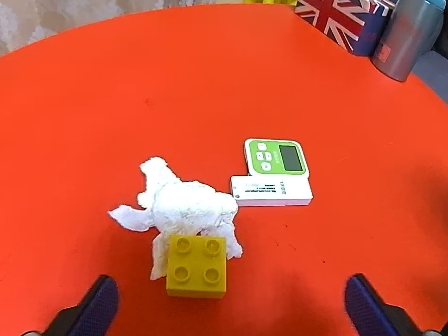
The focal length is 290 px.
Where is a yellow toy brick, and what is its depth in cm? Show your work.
Pixel: (195, 272)
Edge pixels: (165, 266), (226, 267)
Apparent size = sqrt((226 - 165)**2 + (267 - 266)**2) = 61 px
True size ~ 3.2 cm
Depth = focal length * true size / apparent size = 290 * 3.2 / 61 = 15.2 cm
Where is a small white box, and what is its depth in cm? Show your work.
Pixel: (271, 191)
Edge pixels: (231, 191), (310, 189)
Apparent size = sqrt((310 - 231)**2 + (191 - 189)**2) = 79 px
True size ~ 5.7 cm
Depth = focal length * true size / apparent size = 290 * 5.7 / 79 = 20.9 cm
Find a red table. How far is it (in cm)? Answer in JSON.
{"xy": [43, 165], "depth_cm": 18.9}
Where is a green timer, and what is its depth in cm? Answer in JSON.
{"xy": [274, 157], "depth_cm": 21.5}
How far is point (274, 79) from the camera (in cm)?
28.9
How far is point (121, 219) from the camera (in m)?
0.173
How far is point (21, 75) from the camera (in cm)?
25.0
